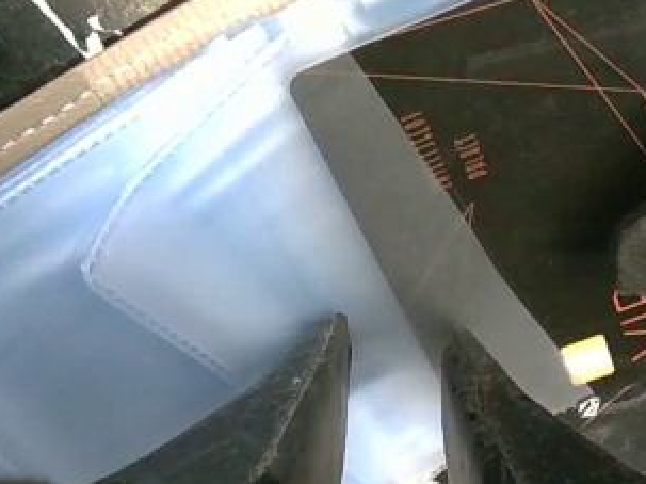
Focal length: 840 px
**From the camera's point of view, which is nearer: point 642,406 or point 310,229?**
Point 310,229.

**Estimate how far from the lens point 593,335 is. A rough figure will do.**
6 in.

**Please tell me the depth of point 510,404 as seen from the camera. A rough figure will do.**
4 in.

**Give me the direct distance from point 435,11 to point 642,406. A rough figure will do.**
5 in.

**So how far away from us is point 207,350 in this picture? A rough figure will do.**
5 in.

